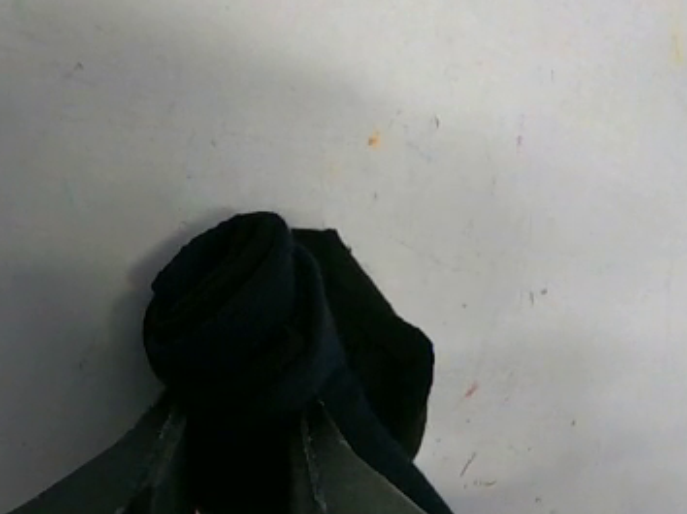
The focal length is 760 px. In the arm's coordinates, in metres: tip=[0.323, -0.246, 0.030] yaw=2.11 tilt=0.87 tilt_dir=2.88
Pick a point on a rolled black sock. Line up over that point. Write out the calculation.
Rolled black sock: pixel (241, 315)
Going straight down, the gripper lands at: (186, 369)
Gap right in the picture ≈ -0.005 m (measured in the arm's xy plane; from this camera angle, the point appears right of the landing spot)
Gap up in the picture ≈ 0.021 m
Picture right, in the arm's axes = (cos(yaw), sin(yaw)) = (cos(2.11), sin(2.11)) = (-0.513, 0.858)
Picture up, in the arm's axes = (-sin(yaw), cos(yaw)) = (-0.858, -0.513)
Move = gap right × picture right + gap up × picture up = -0.005 × (-0.513, 0.858) + 0.021 × (-0.858, -0.513) = (-0.015, -0.015) m
Goal = tip + move = (0.323, -0.246) + (-0.015, -0.015) = (0.308, -0.261) m
Length of the move = √((-0.015)² + (-0.015)²) = 0.021 m
Lined up to begin with (within 0.02 m)? 0.021 ≥ 0.02, so no
